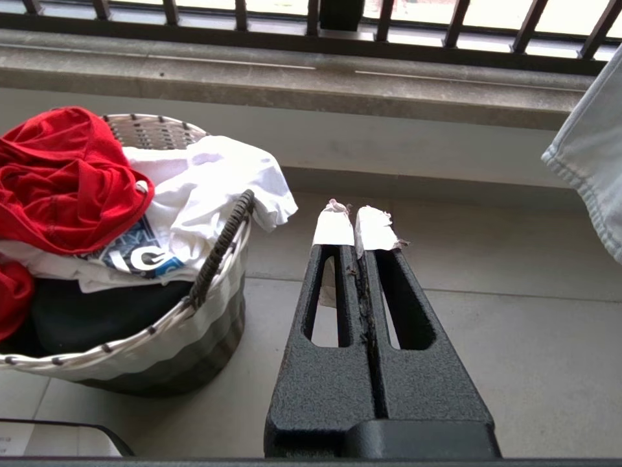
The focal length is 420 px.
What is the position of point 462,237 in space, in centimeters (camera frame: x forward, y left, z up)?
(91.5, -33.0, -0.9)

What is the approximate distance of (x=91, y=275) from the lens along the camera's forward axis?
18.25 inches

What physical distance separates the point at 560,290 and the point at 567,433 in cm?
27.8

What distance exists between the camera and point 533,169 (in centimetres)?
88.1

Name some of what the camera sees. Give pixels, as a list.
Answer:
- basket (172,350)

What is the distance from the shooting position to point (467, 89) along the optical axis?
2.578ft

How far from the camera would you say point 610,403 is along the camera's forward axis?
72.4cm

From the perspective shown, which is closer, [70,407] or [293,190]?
[70,407]

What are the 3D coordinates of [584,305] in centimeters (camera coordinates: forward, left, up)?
(83.3, -54.6, -14.3)

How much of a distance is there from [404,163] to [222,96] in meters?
0.392

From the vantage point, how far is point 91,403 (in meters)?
0.705

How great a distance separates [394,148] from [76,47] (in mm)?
644

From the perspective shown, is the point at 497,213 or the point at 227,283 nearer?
the point at 227,283

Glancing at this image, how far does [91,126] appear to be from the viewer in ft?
1.761

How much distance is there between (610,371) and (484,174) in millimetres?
439

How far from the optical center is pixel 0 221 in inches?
17.35

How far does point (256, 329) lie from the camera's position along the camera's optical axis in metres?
0.792

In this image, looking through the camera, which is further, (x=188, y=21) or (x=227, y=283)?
(x=188, y=21)
